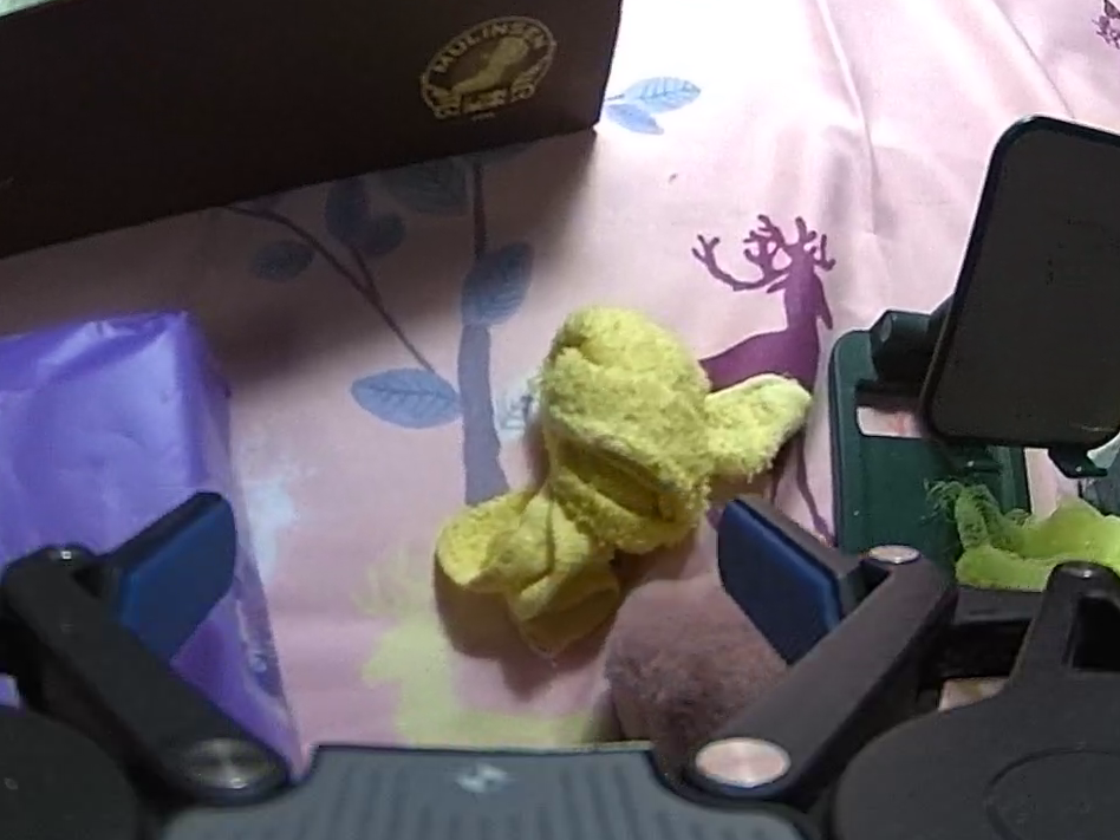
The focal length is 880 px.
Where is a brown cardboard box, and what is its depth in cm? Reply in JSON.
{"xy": [176, 121], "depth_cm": 23.4}
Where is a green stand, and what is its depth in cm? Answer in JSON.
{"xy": [1052, 299], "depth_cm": 18.0}
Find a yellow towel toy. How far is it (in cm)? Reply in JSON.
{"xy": [616, 453], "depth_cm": 19.8}
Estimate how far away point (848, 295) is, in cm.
27.8
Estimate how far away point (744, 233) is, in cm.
29.1
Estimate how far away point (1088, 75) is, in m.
0.355
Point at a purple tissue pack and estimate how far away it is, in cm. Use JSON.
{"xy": [60, 453], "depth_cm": 16.7}
